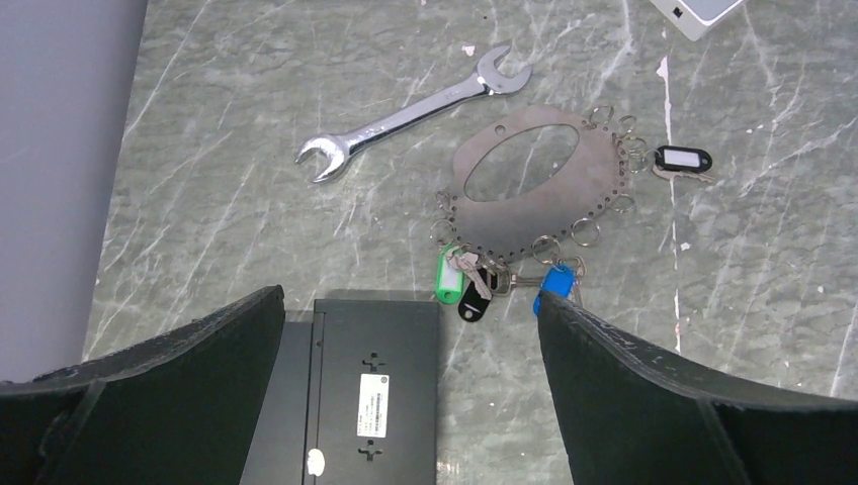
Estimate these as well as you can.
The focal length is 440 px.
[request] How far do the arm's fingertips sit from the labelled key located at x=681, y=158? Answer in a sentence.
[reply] The gap between the jaw tips and the labelled key located at x=681, y=158 is about 33.3 cm.
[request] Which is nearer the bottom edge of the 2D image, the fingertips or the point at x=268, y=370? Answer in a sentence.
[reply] The point at x=268, y=370 is closer to the bottom edge than the fingertips.
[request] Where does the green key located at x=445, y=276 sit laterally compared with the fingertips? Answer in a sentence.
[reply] For the fingers to line up with the green key located at x=445, y=276, the hand should shift 2.0 cm right.
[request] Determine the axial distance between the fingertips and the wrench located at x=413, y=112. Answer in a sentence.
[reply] The fingertips would come level with the wrench located at x=413, y=112 after a forward move of 26.2 cm.
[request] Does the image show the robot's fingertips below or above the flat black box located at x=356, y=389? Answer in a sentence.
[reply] In the image, the robot's fingertips are above the flat black box located at x=356, y=389.
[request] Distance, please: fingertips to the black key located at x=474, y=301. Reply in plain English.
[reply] Distance from the fingertips to the black key located at x=474, y=301: 22.2 cm.
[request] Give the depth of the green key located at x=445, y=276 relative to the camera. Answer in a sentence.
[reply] The picture puts the green key located at x=445, y=276 at a depth of 37.0 cm.
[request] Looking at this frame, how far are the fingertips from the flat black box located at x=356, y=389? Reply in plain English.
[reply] Distance from the fingertips to the flat black box located at x=356, y=389: 21.3 cm.
